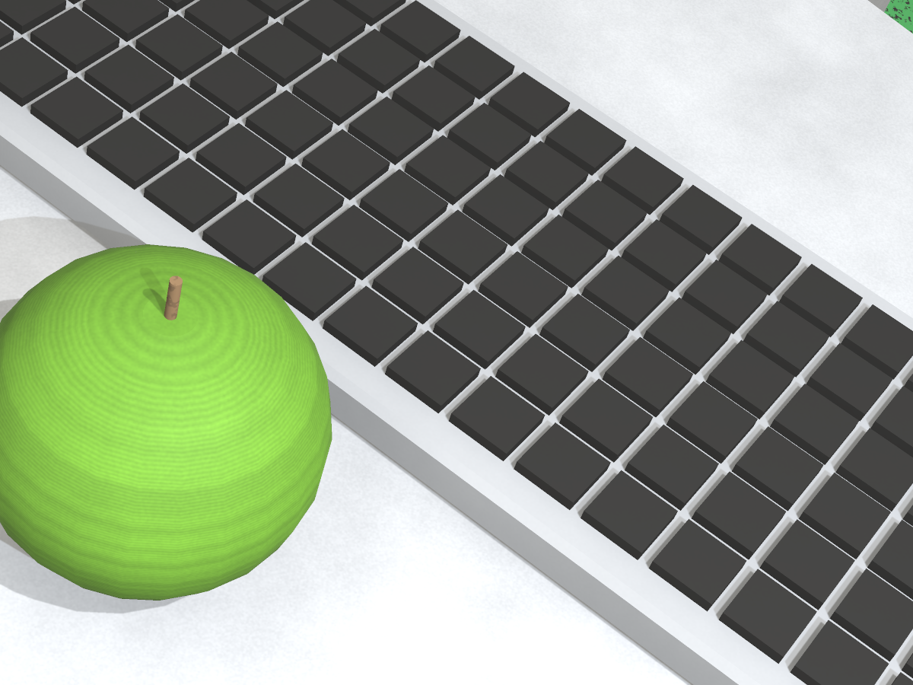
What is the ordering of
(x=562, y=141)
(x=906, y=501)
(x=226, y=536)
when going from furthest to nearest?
(x=562, y=141) > (x=906, y=501) > (x=226, y=536)

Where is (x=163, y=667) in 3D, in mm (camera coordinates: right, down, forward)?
(-61, 68, 386)

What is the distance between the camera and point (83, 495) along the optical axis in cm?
35.0

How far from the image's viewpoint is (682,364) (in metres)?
0.454

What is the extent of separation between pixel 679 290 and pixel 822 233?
0.223 ft

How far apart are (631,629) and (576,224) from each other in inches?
4.53

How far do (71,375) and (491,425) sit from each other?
111 mm

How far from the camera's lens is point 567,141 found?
494mm

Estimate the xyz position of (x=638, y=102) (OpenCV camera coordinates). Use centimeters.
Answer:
(5.3, -7.0, 53.8)

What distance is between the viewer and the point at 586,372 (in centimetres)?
44.2

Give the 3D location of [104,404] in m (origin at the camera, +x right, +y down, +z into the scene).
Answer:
(-0.066, 0.012, 0.348)

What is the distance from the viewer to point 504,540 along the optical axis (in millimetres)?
423

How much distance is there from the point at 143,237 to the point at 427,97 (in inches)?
3.64

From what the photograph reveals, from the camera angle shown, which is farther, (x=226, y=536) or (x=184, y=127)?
(x=184, y=127)

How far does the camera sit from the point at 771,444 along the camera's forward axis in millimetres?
441

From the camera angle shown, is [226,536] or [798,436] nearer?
[226,536]

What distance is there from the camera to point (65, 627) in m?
0.387

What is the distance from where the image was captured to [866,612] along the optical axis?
1.360 ft

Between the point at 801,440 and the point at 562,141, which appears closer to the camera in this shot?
the point at 801,440

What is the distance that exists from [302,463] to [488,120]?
0.155 meters

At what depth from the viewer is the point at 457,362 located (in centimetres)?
43.5

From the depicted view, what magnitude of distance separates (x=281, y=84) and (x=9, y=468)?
16.5 centimetres

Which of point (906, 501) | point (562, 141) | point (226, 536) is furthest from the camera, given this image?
point (562, 141)
